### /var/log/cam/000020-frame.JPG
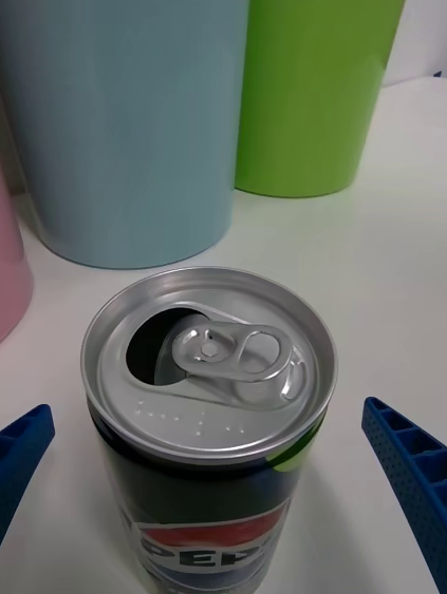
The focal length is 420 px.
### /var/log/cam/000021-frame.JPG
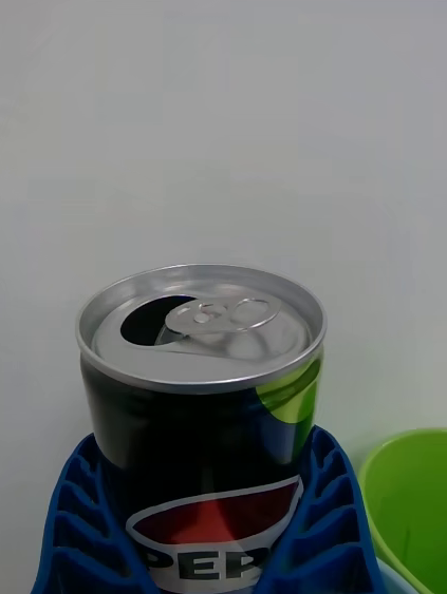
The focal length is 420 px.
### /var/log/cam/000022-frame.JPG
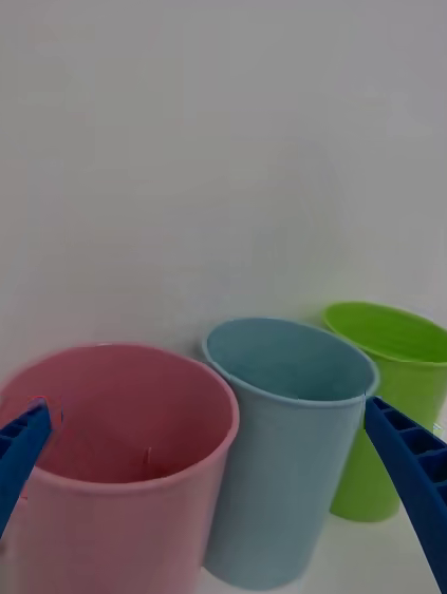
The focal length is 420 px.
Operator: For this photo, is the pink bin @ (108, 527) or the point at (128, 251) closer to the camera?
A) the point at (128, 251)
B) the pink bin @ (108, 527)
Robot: B
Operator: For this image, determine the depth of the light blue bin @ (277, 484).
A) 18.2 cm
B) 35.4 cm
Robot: B
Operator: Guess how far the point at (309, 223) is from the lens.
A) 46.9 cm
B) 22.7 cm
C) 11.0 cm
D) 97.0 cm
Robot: A
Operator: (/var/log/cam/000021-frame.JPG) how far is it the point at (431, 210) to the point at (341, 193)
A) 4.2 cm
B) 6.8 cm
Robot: B
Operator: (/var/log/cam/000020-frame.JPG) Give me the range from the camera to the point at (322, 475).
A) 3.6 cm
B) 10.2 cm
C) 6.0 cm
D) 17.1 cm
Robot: D
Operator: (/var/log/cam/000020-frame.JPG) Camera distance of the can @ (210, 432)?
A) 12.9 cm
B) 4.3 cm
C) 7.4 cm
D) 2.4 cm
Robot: C
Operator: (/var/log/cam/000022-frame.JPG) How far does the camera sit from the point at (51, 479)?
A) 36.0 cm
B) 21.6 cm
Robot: B
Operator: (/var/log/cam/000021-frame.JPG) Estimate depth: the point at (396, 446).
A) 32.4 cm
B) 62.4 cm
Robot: A
